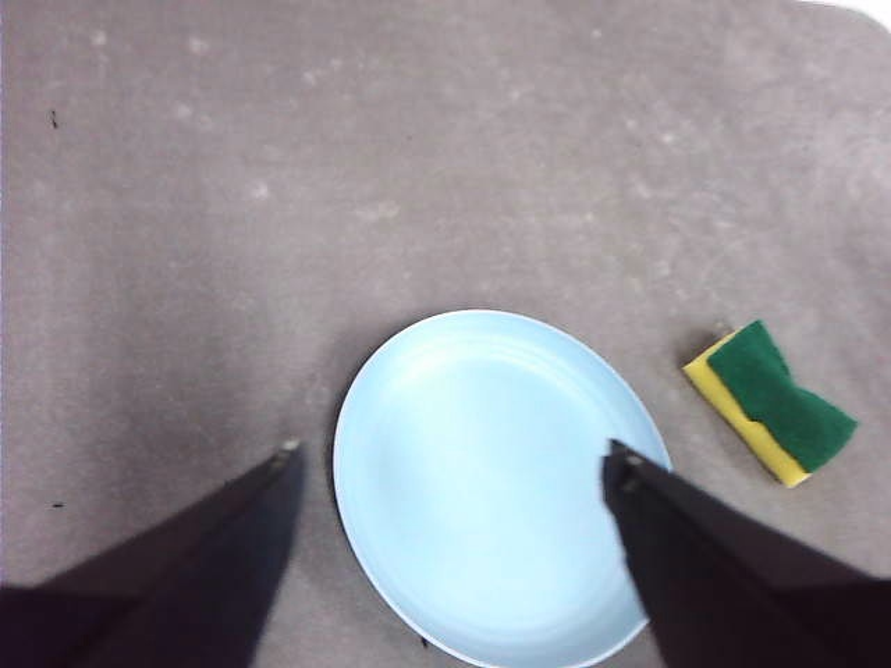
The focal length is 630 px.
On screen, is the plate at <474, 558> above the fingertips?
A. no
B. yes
A
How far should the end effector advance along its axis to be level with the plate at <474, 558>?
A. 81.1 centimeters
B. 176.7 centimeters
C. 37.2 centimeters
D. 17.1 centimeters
D
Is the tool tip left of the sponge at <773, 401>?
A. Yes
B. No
A
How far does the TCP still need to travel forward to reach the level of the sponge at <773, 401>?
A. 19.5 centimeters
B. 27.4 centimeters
B
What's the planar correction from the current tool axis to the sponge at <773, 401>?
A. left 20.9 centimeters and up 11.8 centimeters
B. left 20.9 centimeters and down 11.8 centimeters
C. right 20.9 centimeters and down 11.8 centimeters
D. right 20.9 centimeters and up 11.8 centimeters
C
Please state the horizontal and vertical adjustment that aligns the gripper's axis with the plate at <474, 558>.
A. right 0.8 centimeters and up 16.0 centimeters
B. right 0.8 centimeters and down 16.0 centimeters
B
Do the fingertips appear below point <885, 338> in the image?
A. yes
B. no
A
